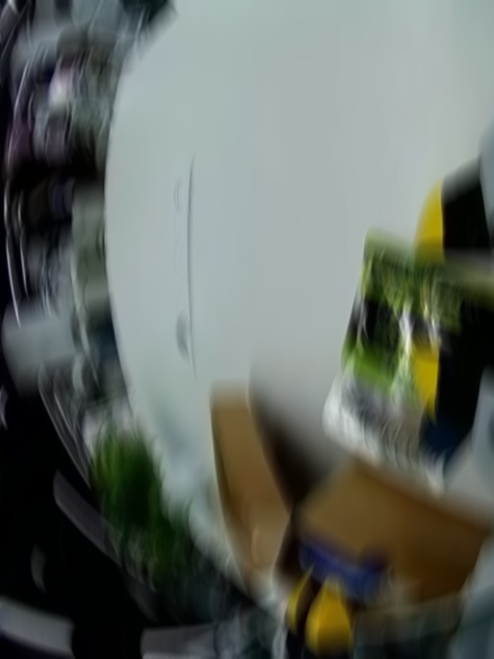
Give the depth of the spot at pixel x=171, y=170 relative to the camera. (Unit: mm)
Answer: 346 millimetres
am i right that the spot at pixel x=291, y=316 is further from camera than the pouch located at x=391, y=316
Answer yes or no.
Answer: yes
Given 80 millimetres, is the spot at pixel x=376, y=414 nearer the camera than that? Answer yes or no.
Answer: no
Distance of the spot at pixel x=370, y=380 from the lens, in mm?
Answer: 184 millimetres
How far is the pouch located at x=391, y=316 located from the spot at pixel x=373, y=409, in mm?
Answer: 76 millimetres
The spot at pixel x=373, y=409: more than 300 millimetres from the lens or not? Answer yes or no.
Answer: no
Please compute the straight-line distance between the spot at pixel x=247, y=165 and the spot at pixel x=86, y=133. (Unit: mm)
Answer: 2510 millimetres
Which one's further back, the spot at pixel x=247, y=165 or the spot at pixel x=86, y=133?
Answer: the spot at pixel x=86, y=133
